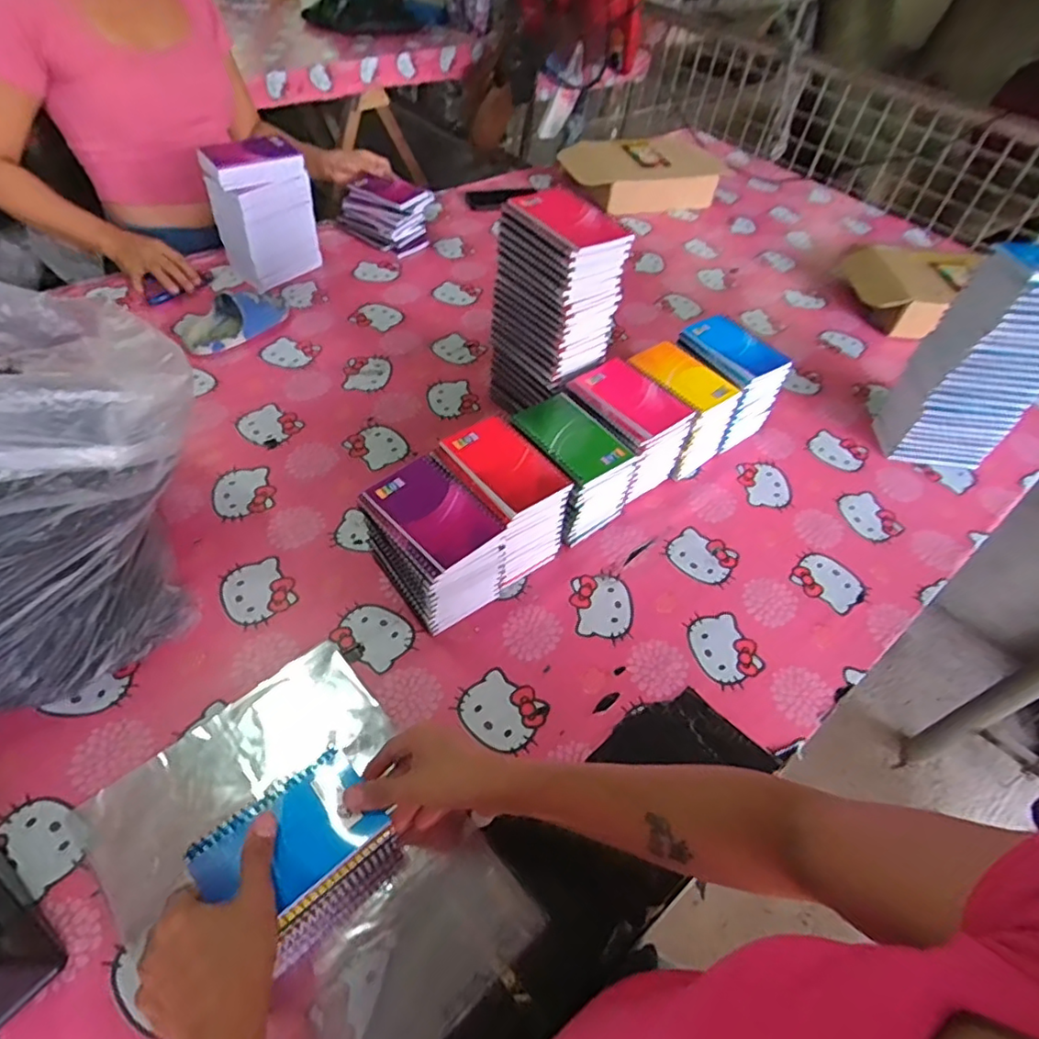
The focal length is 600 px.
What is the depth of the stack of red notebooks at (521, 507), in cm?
69.7
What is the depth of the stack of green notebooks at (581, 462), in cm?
73.4
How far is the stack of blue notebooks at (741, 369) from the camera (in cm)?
88.1
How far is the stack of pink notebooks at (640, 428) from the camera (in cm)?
78.6
